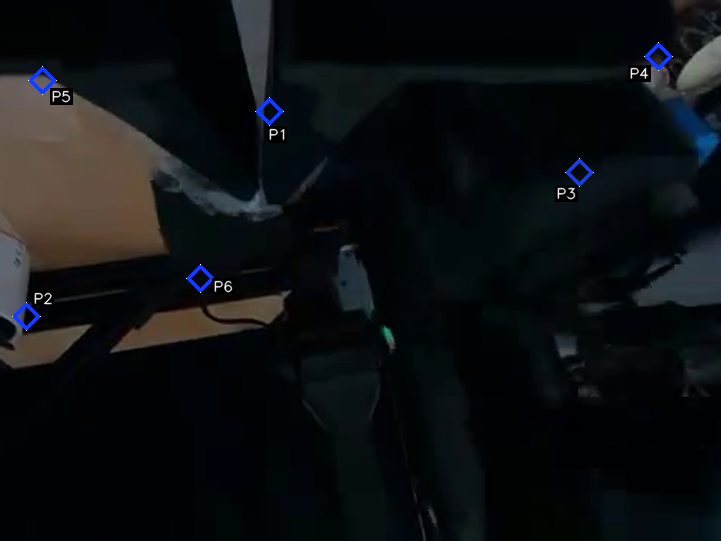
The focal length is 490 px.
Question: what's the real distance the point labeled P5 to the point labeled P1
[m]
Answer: 0.291

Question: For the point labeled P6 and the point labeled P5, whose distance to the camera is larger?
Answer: point labeled P6

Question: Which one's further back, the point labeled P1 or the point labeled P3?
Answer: point labeled P3

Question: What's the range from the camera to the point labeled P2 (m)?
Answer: 0.424

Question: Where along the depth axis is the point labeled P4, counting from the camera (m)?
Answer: 0.359

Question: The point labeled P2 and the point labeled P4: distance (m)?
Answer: 0.559

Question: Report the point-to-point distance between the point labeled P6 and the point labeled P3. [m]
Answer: 0.396

